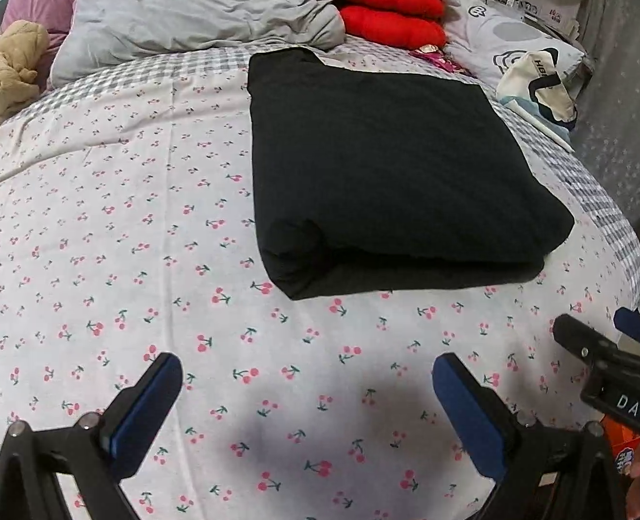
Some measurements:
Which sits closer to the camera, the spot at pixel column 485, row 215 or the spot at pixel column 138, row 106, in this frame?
The spot at pixel column 485, row 215
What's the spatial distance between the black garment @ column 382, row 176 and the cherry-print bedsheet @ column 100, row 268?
26.5 cm
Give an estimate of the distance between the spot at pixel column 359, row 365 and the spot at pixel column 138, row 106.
47.6 cm
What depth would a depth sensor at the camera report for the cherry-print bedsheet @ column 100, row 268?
22.8 cm
